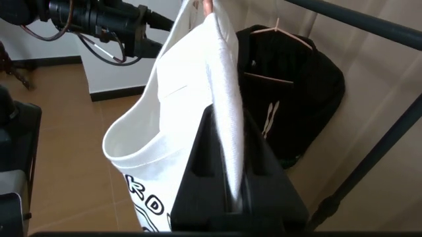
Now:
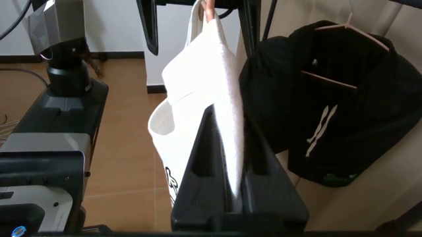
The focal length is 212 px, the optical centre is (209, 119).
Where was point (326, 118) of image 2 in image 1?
[272, 113]
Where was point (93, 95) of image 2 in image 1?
[22, 123]
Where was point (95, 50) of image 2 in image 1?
[19, 58]
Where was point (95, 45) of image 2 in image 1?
[18, 52]
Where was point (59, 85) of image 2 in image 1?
out of view
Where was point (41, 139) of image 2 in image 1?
out of view
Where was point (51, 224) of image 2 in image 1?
out of view
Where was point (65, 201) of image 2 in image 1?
out of view
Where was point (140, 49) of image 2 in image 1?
[75, 53]
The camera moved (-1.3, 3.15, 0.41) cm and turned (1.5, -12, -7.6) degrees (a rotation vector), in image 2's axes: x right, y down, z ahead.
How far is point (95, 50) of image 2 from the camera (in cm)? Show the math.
Match in image 1: (19, 58)
Lens distortion: small
Corrected for the turn = (19, 58) rotated by (-1.5, 12, 7.6) degrees = (96, 54)
Disparity in y = 54 - 50 = 4 px, too small to triangulate
Estimated depth ~ 220.6 cm
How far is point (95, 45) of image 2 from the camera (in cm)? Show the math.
Match in image 1: (18, 52)
Lens distortion: small
Corrected for the turn = (18, 52) rotated by (-1.5, 12, 7.6) degrees = (96, 48)
Disparity in y = 48 - 45 = 3 px, too small to triangulate
Estimated depth ~ 217.8 cm
